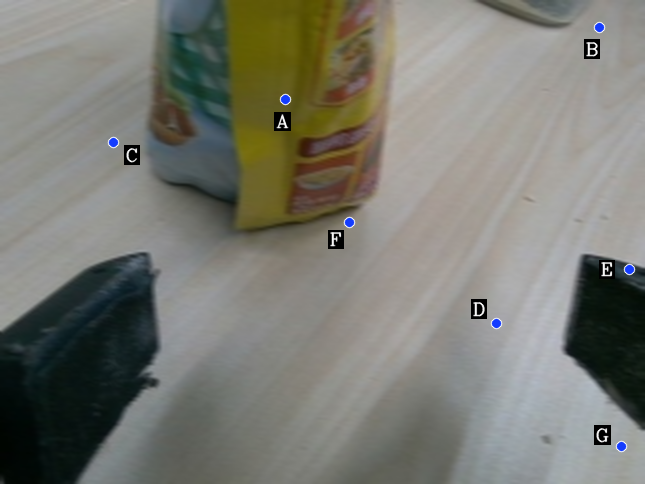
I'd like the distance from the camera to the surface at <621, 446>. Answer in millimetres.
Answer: 117
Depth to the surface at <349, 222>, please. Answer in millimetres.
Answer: 146
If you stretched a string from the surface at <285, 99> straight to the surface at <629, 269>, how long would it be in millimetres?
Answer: 72
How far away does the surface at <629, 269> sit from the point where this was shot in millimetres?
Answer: 81
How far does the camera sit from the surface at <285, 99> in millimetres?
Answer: 81
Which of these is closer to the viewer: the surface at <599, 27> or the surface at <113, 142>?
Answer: surface at <113, 142>
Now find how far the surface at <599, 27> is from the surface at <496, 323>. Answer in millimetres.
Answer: 205
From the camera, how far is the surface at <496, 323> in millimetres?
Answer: 132
